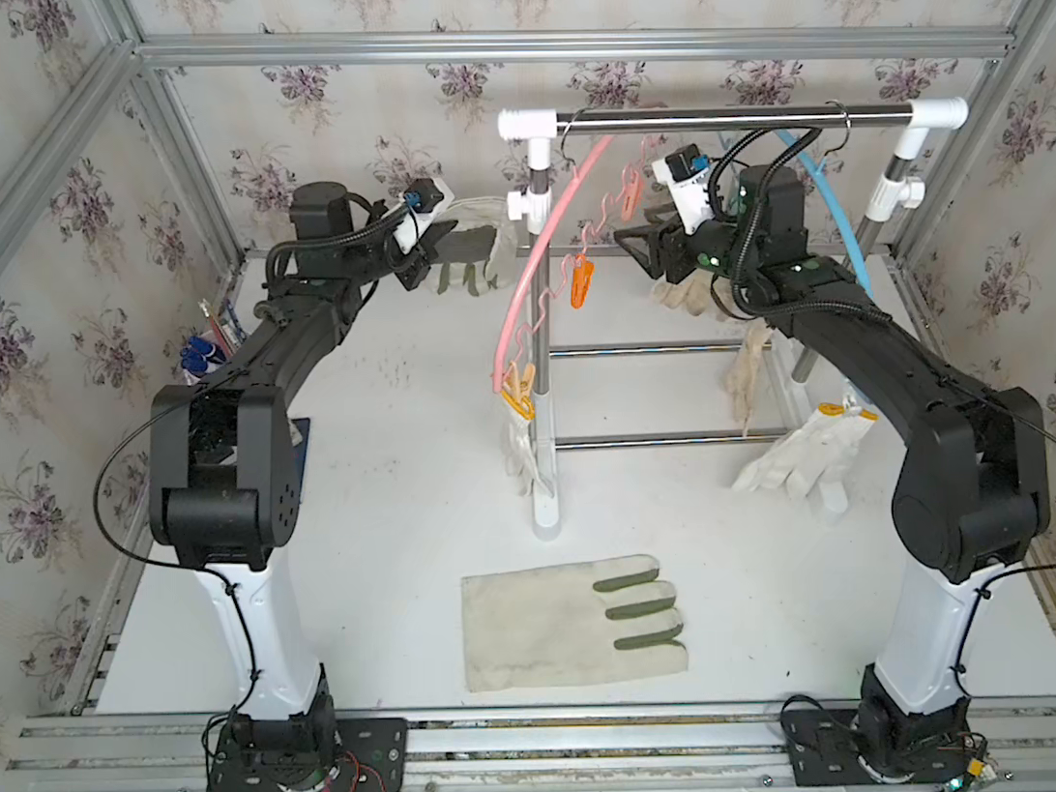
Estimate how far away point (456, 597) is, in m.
0.86
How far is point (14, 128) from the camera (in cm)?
77.4
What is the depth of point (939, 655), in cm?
59.5
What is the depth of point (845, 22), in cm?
98.4
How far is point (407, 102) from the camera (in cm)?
107.1
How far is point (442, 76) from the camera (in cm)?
104.2
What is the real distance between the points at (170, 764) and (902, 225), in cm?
130.4
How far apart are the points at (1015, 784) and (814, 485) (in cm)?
34.8
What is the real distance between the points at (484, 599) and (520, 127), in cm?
55.5
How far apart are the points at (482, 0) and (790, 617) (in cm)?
87.6
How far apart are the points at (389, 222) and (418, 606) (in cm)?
51.3
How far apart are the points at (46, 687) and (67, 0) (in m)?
0.80
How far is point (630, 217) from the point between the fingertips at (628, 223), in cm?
1.9
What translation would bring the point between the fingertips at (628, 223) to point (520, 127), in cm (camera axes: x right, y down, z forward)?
-12.4, -5.8, -23.1
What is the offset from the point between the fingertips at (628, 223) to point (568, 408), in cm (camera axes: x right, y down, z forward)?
-7.2, 24.6, 12.3
